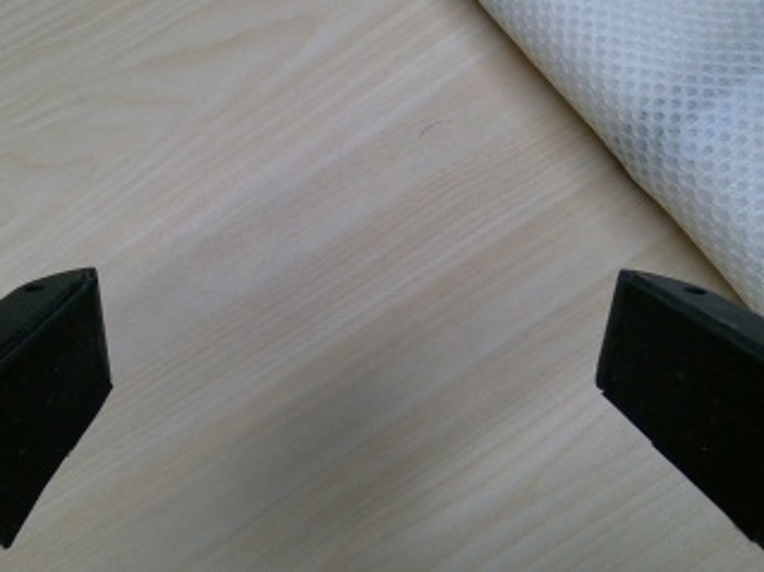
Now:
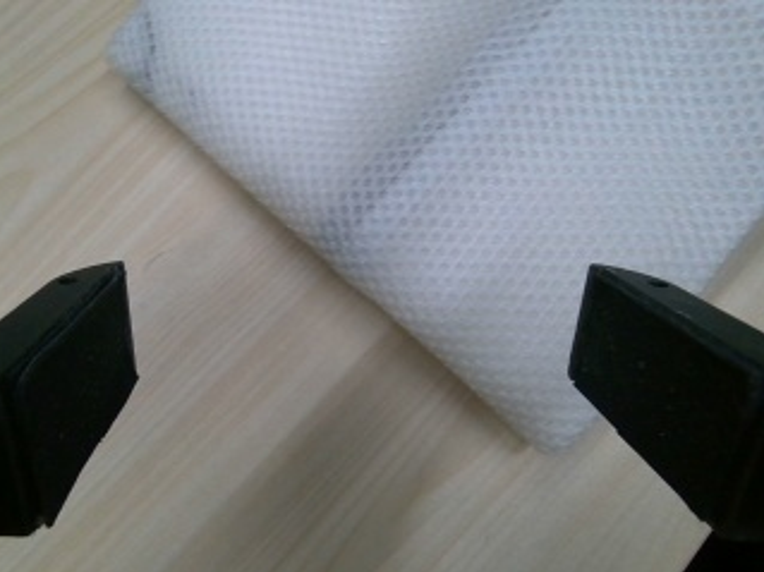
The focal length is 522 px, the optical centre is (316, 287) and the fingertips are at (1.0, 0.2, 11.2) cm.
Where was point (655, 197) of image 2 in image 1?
out of view
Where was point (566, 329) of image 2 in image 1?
out of view
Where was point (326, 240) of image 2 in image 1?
[629, 144]
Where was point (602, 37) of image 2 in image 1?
out of view
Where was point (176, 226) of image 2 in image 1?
[458, 98]
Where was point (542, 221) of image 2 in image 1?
out of view
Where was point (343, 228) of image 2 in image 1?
[653, 133]
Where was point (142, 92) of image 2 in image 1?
out of view
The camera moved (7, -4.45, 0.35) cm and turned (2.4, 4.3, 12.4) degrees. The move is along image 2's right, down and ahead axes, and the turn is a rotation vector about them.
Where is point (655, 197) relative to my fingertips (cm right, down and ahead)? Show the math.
Same point in image 1: out of view, so can't triangulate
Depth ~ 16.6 cm
Right of the camera = (x - centre x) * depth / focal length = (655 - 316) * 16.6 / 522 = 10.8 cm
Down from the camera = (y - centre y) * depth / focal length = (197 - 287) * 16.6 / 522 = -2.9 cm
Offset = (right, down, depth) - fingertips = (10.8, -2.9, 16.6) - (1.0, 0.2, 11.2) = (9.8, -3.1, 5.4) cm
Would the fingertips close on that exact spot? no
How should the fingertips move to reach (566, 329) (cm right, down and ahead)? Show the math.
Same point in image 1: out of view, so can't triangulate
Depth ~ 15.8 cm
Right of the camera = (x - centre x) * depth / focal length = (566 - 316) * 15.8 / 522 = 7.6 cm
Down from the camera = (y - centre y) * depth / focal length = (329 - 287) * 15.8 / 522 = 1.3 cm
Offset = (right, down, depth) - fingertips = (7.6, 1.3, 15.8) - (1.0, 0.2, 11.2) = (6.6, 1.1, 4.6) cm
Would the fingertips close on that exact spot? no
